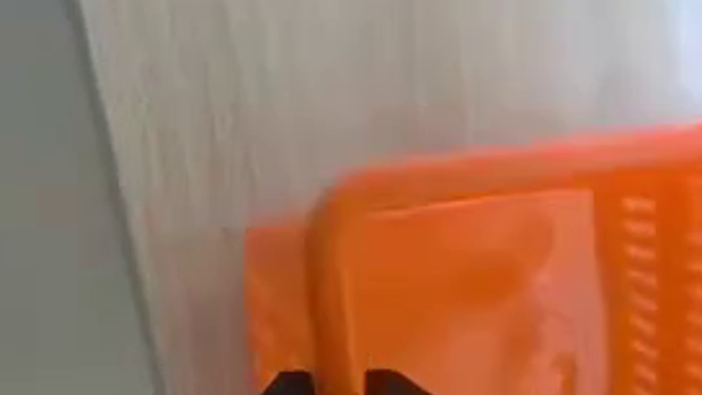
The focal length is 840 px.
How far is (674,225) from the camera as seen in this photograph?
165mm

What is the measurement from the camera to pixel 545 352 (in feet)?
0.54

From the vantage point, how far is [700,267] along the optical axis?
0.535 feet

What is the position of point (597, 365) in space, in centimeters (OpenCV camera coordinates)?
(4.9, 3.4, 17.1)

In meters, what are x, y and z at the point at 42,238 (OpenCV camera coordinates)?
(-0.104, 0.014, 0.276)

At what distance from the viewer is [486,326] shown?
15.8 cm

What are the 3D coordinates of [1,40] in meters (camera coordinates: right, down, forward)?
(-0.114, -0.051, 0.270)

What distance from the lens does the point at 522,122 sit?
0.488 ft

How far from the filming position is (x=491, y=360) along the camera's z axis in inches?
6.25

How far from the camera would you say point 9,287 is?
0.886 feet

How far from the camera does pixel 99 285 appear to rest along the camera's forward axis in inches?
11.21

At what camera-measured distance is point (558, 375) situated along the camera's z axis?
167 mm

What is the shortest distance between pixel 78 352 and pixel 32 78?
0.09 m
